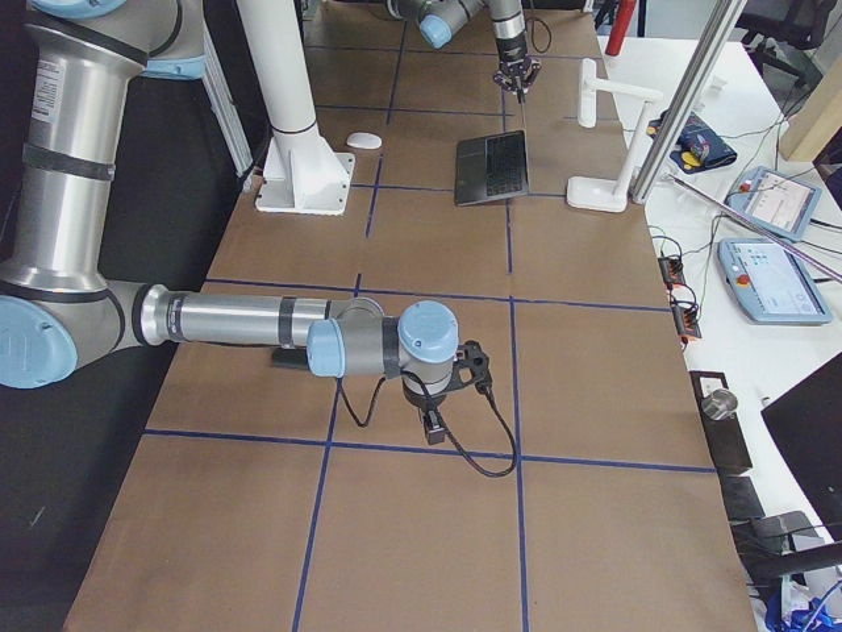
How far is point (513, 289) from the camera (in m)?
1.260
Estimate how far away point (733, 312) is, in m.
1.345
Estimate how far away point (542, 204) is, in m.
1.444
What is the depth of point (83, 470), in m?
1.001
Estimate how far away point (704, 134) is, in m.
1.763
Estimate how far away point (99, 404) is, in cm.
103.4
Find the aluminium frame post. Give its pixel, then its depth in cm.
(721, 23), 102.0 cm
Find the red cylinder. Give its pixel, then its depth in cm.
(619, 34), 205.7 cm
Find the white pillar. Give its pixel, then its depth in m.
(271, 28), 1.057 m
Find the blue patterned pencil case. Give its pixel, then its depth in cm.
(700, 148), 171.4 cm
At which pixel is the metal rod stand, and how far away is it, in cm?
(828, 267), 138.7 cm
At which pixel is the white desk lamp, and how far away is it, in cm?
(587, 194), 143.8 cm
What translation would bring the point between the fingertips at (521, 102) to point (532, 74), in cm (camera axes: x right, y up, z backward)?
0.9, 3.5, 8.6
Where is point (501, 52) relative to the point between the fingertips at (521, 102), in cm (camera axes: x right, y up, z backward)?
-7.7, 6.8, 13.3
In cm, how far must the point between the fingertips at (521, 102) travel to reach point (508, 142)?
20.5
